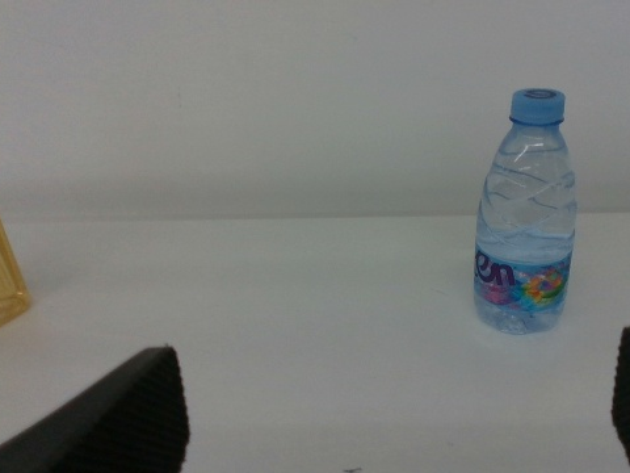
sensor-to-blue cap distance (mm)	356
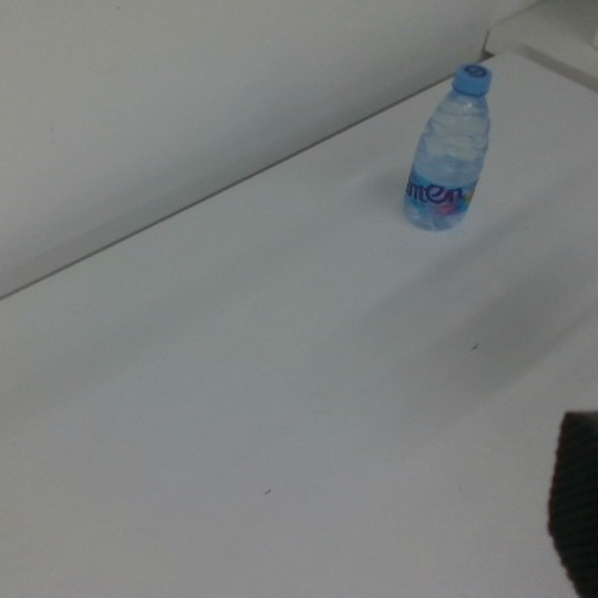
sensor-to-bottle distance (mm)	684
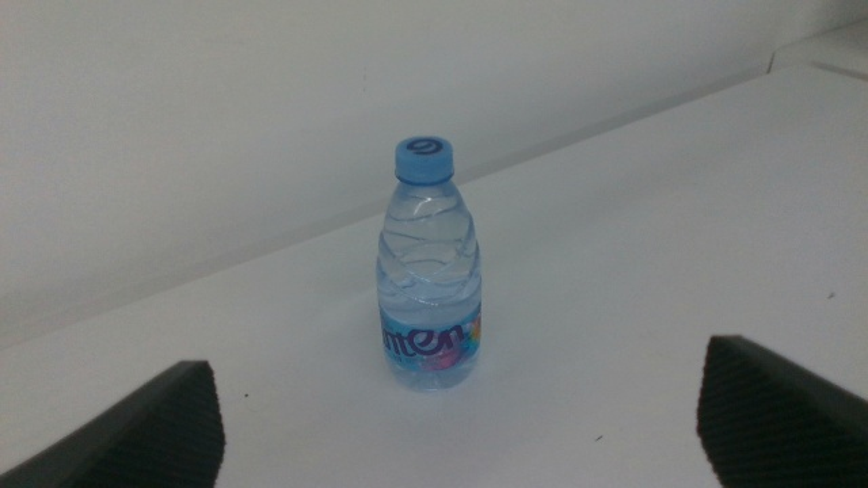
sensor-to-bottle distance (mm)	351
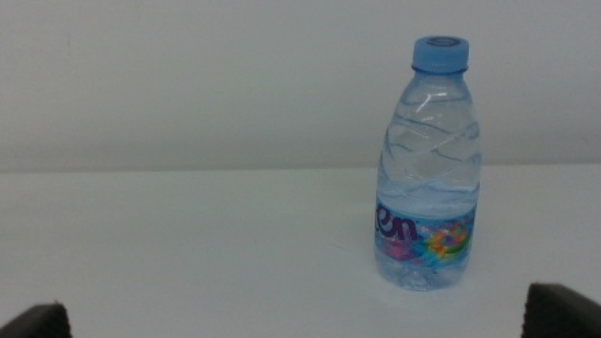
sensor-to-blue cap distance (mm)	357
